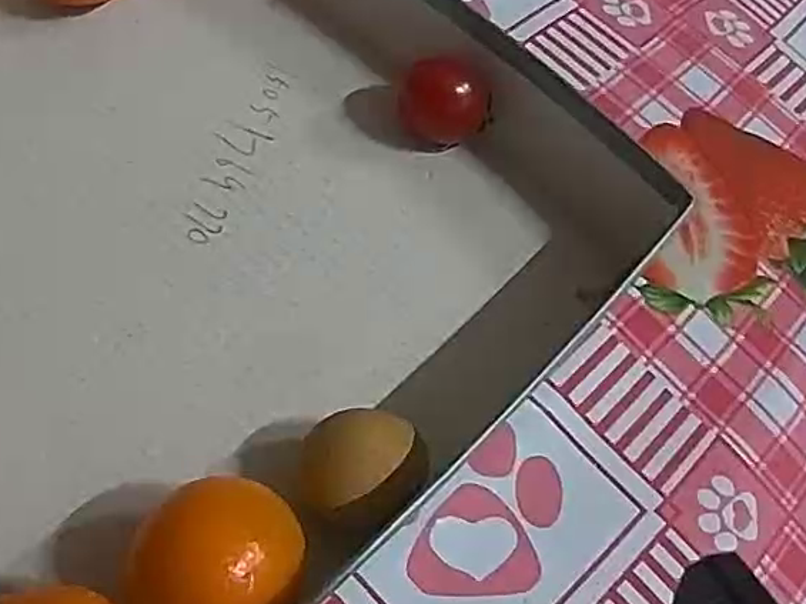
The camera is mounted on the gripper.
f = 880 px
### Judging by the image, how wide do you think the cherry tomato at (444, 96) is? Report lengths in mm. No need to be exact. Just the number.
25

### Let me know the depth of the cherry tomato at (444, 96). Report lengths in mm. No need to be exact. Just the number.
221

### please estimate depth for the shallow white tray
Report lengths in mm. No need to be exact. Just the number.
218

